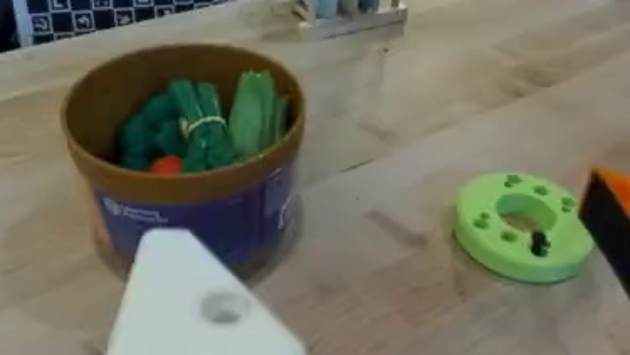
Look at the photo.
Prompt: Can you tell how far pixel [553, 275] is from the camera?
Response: 37.3 cm

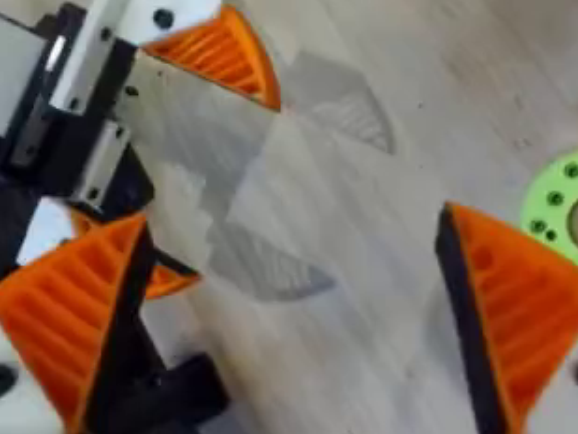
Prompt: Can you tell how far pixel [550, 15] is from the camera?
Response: 43.2 cm

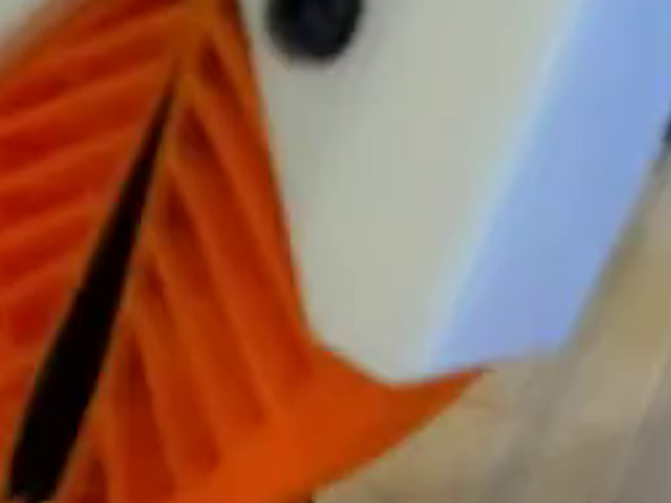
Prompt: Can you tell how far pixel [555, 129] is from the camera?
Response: 8.9 cm

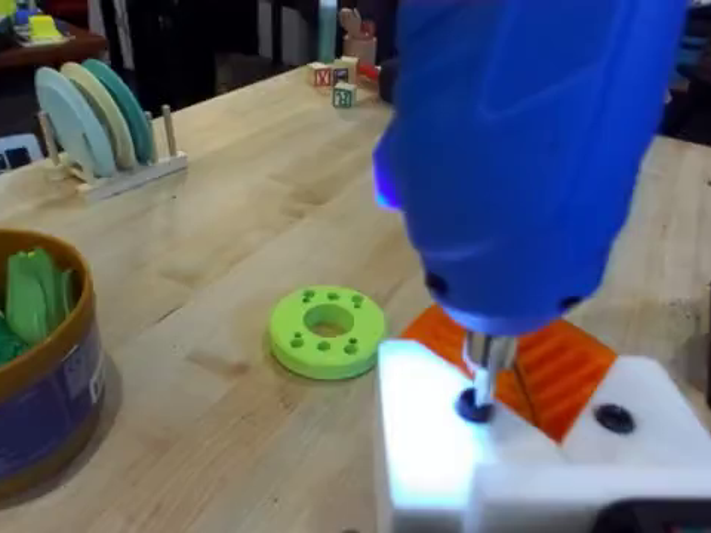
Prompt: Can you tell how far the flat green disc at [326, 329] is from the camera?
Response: 41.6 cm

